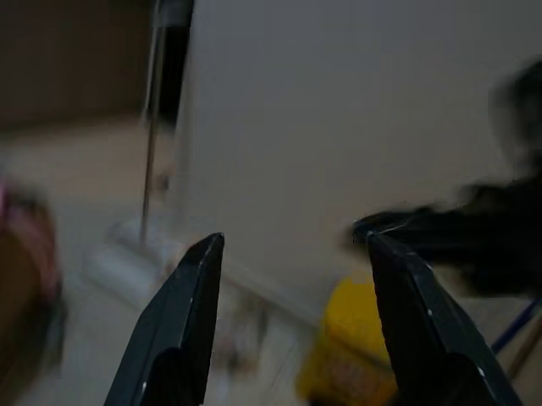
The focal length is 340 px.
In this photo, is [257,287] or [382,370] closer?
[382,370]

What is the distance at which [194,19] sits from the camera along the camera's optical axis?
2.614 ft

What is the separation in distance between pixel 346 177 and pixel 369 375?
0.434m

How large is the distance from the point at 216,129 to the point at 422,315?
2.738 ft

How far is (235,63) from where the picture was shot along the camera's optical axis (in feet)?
2.596

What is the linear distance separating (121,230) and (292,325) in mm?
577

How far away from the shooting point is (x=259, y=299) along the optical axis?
3.240 ft

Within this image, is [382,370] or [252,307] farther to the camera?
[252,307]

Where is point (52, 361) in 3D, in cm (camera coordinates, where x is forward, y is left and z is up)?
(76.1, 48.8, -35.5)

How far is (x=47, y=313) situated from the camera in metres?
0.770

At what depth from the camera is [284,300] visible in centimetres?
96.4

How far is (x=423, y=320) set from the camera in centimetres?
7.2

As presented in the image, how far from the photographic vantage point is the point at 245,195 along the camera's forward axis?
0.895 metres

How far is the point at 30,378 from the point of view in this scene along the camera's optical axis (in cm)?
72.9

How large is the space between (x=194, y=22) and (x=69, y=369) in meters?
0.848

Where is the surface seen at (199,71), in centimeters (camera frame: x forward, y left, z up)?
(82.9, 17.1, 32.6)

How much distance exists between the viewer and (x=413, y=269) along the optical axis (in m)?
0.083

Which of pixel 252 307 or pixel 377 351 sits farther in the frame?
pixel 252 307

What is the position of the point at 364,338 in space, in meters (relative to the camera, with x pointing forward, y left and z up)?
(0.686, -0.194, -0.274)

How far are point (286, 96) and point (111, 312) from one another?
2.299 ft

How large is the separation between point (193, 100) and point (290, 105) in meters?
0.257
